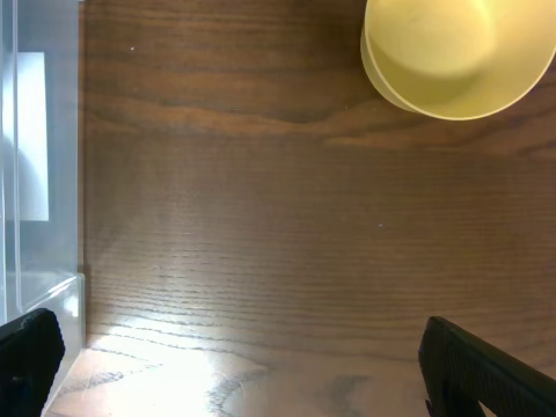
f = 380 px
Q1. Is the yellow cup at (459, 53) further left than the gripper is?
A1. nope

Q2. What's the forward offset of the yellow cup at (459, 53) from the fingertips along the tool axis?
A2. The yellow cup at (459, 53): 22.1cm.

